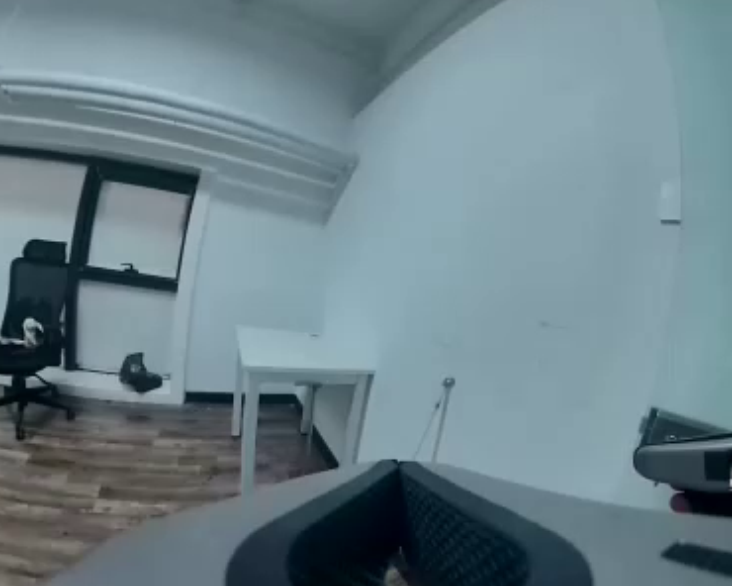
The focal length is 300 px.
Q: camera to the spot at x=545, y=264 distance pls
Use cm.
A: 72.9 cm
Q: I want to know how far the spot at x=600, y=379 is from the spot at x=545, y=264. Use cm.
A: 33.5 cm
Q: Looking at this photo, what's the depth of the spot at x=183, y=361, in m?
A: 2.141 m
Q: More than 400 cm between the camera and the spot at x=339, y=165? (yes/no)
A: no
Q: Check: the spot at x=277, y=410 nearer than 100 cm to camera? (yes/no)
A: no
